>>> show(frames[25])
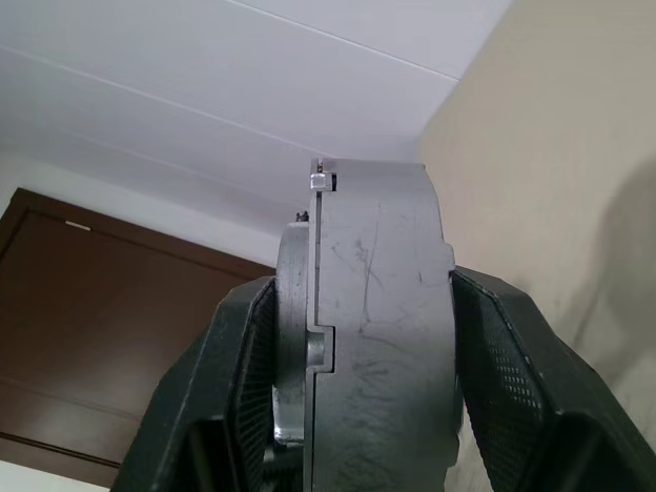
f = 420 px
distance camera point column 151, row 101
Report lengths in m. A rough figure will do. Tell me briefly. Roughly 0.94 m from the viewpoint.
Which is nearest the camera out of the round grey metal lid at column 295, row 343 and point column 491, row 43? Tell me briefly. Pretty sure it's the round grey metal lid at column 295, row 343.
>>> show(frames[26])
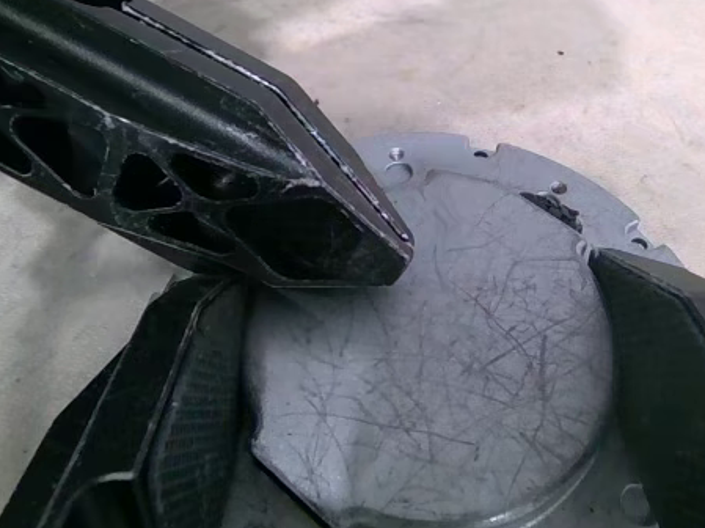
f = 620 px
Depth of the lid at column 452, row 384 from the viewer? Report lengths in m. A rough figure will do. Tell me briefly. The lid at column 452, row 384 sits about 0.09 m away.
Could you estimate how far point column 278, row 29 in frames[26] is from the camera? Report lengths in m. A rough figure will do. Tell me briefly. 0.18 m.
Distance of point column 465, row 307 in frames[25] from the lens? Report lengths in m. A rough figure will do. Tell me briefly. Looks like 0.08 m.
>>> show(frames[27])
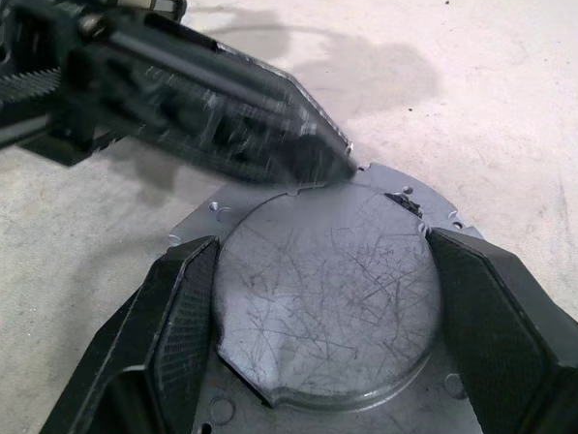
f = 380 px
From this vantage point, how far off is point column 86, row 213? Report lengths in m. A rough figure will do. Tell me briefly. Roughly 0.14 m.
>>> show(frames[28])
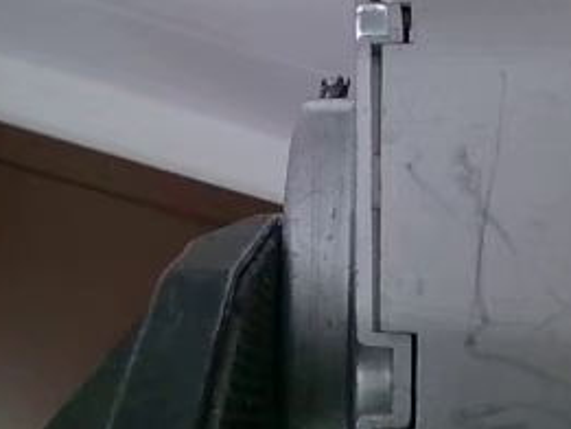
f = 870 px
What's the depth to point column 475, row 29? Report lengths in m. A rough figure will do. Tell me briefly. I'd estimate 0.09 m.
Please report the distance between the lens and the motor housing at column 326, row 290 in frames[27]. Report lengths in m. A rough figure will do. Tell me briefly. About 0.09 m from the camera.
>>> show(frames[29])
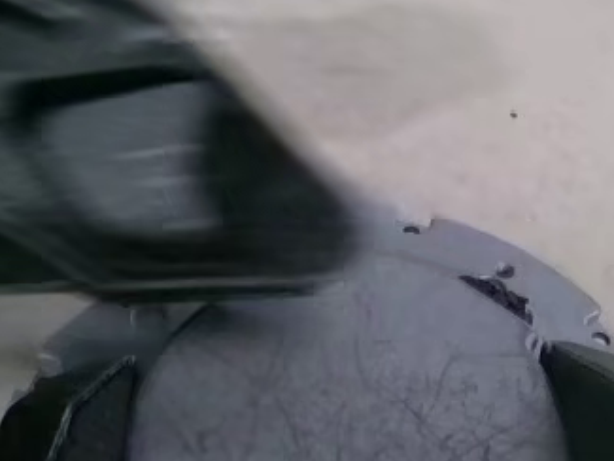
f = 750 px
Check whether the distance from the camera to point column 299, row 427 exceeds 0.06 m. yes
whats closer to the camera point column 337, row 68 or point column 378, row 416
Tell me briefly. Point column 378, row 416 is closer to the camera.
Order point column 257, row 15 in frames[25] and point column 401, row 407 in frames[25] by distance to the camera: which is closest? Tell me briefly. Should be point column 401, row 407 in frames[25].
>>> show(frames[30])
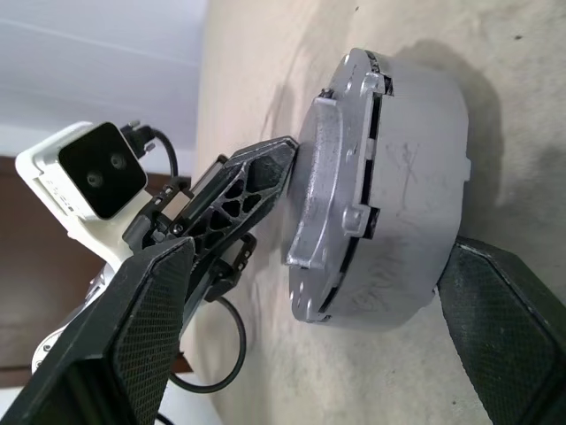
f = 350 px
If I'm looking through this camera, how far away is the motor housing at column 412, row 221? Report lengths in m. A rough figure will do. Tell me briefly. The depth is 0.08 m.
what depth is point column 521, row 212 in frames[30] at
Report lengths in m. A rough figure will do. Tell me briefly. Roughly 0.09 m from the viewpoint.
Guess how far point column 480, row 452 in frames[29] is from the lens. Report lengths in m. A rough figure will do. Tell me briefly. Estimated at 0.09 m.
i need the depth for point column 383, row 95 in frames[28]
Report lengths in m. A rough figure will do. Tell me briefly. Point column 383, row 95 in frames[28] sits about 0.09 m away.
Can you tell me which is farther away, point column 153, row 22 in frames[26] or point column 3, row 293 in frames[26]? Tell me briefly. Point column 3, row 293 in frames[26] is deeper.
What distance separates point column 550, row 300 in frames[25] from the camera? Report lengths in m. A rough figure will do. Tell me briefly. Somewhere near 0.29 m.
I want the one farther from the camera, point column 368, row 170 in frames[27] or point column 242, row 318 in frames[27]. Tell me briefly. My answer is point column 368, row 170 in frames[27].
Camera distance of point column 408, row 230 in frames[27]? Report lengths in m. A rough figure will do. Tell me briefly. Approximately 0.10 m.
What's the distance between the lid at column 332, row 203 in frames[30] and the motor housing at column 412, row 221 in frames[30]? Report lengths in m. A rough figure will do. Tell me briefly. roughly 0.02 m
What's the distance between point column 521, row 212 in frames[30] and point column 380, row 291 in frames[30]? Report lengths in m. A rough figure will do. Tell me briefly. Best guess: 0.04 m.
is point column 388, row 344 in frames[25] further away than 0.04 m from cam yes
